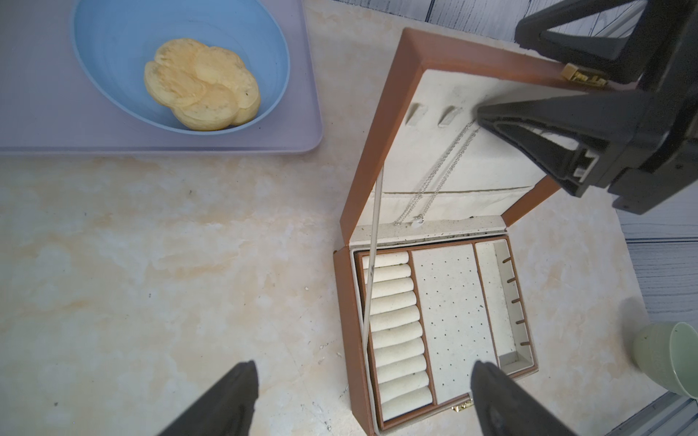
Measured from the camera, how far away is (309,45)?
0.329 m

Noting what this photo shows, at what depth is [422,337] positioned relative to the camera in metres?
0.249

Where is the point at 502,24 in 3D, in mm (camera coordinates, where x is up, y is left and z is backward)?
(366, -274, -462)

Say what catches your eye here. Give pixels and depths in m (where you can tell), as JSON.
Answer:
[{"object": "thin silver jewelry chain", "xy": [437, 190]}, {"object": "yellow bun", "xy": [201, 84], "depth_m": 0.244}]

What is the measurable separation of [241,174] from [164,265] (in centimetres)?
11.5

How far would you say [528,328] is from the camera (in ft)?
0.987

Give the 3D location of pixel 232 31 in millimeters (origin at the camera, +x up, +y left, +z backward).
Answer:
(225, 151, -296)

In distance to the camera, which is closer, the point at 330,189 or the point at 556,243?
the point at 330,189

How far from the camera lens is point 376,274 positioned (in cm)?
24.3

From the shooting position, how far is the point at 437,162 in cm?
18.3

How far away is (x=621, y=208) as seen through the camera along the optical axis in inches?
5.13

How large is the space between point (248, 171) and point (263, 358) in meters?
0.193

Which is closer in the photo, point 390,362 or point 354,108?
point 390,362

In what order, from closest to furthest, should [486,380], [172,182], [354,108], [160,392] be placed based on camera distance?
[486,380]
[160,392]
[172,182]
[354,108]

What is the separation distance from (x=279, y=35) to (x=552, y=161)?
0.319 metres

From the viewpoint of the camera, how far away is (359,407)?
9.45 inches

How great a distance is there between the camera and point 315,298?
0.282m

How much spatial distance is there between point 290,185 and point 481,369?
262 millimetres
